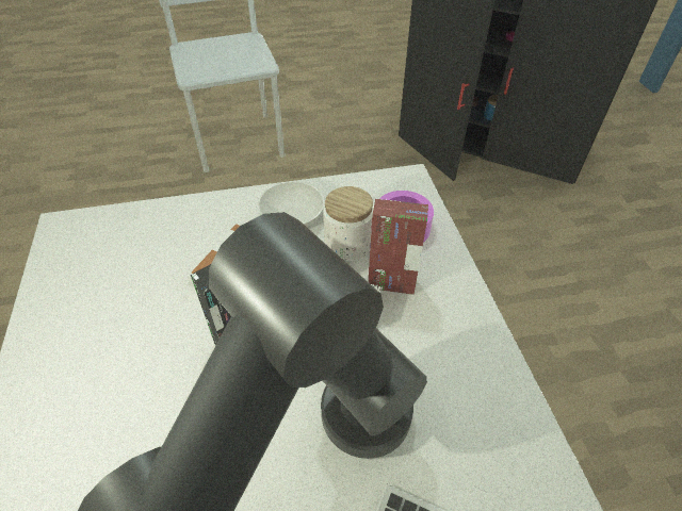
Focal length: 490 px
> Is it the box @ <396, 244> or the spot at pixel <613, 12> that's farther from the camera? Tell me briefly.
The spot at pixel <613, 12>.
> What depth does the camera see the jar @ <348, 221> at? Tell me briefly.
Roughly 82.7 centimetres from the viewpoint.
> Which object lies further away from the lens, the bowl @ <293, 201> or the spot at pixel <257, 351>? Answer in a sentence.
The bowl @ <293, 201> is more distant.
> Estimate how far the bowl @ <293, 201> lies from the jar @ <348, 221> in the physical scene. Tell me briefly.
Looks like 21.2 centimetres.
